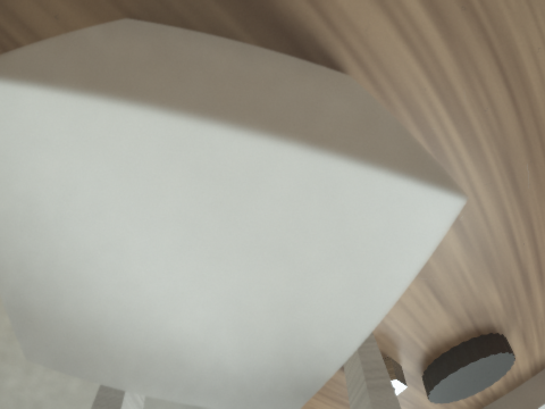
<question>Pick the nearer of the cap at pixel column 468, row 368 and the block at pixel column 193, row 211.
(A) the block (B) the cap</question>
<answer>A</answer>
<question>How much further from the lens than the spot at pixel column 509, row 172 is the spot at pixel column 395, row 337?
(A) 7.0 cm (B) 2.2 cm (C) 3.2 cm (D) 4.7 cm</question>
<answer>D</answer>
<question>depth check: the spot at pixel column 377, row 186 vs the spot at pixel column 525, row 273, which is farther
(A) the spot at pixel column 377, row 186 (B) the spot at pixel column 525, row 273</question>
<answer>B</answer>
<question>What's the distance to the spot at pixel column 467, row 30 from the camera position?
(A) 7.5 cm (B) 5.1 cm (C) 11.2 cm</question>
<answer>A</answer>
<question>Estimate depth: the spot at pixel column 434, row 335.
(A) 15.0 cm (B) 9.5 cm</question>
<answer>A</answer>
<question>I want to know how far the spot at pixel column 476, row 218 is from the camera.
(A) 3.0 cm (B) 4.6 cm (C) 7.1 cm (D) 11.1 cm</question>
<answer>D</answer>
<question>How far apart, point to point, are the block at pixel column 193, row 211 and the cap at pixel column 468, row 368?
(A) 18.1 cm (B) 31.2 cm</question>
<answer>A</answer>
